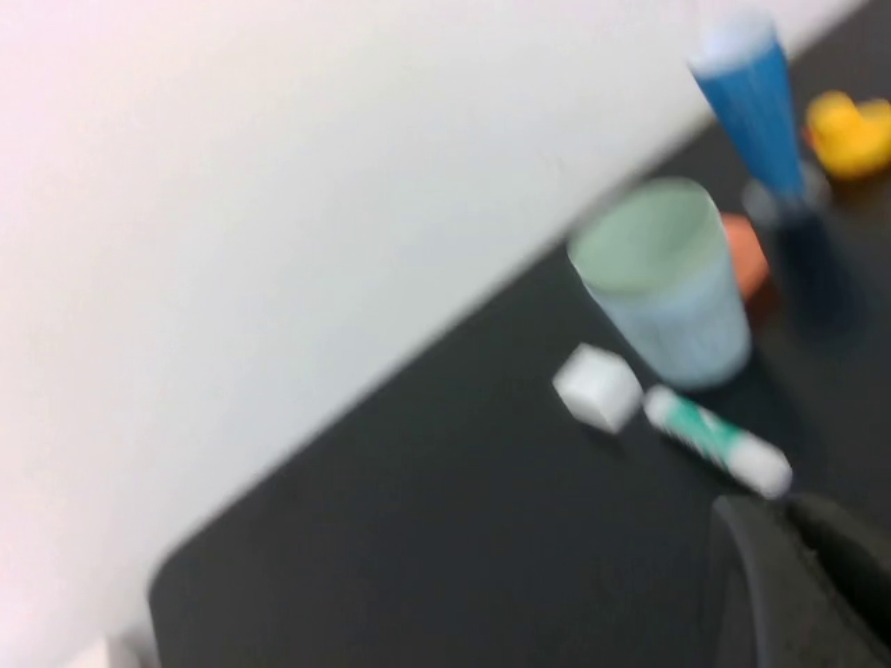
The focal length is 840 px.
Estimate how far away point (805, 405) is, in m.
0.454
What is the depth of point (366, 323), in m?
0.648
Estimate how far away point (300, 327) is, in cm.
62.2
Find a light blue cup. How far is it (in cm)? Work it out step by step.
Position in the image: (650, 258)
Edges: (622, 199), (728, 376)
Apparent span = sqrt((728 - 622)^2 + (376 - 199)^2) = 206 px
Actual span: about 12.1 cm
Distance from the camera = focal length * actual span / apparent span = 840 * 12.1 / 206 = 49.3 cm
